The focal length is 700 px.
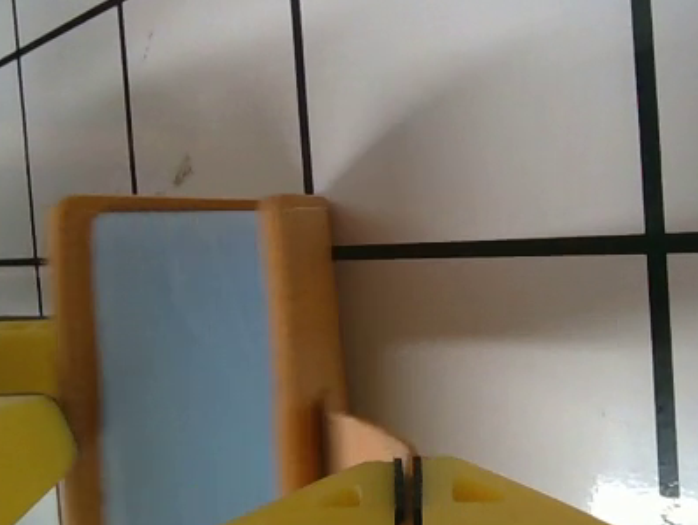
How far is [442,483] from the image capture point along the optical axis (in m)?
0.081

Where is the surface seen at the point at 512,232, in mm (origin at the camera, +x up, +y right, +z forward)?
(7, 37, 155)

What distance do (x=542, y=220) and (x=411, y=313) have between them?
0.149ft

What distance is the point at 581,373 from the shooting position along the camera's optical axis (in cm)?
14.6

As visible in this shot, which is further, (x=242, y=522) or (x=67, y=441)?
(x=67, y=441)

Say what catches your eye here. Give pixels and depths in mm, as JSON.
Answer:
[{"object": "blue panel", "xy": [176, 395], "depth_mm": 153}]

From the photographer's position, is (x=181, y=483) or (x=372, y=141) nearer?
(x=181, y=483)

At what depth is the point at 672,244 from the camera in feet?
0.425

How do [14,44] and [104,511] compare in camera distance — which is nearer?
[104,511]

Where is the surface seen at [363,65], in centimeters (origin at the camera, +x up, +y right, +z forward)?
(5.2, 0.4, 18.2)

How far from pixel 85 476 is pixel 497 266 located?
0.326 feet

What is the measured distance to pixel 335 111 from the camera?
19.1cm

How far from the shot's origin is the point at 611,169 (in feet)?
0.449

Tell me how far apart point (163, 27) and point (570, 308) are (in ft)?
0.585

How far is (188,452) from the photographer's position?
0.152 metres

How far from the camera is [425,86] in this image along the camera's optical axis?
0.168 m

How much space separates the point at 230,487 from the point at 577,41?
0.119 meters

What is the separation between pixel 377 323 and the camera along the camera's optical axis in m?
0.187
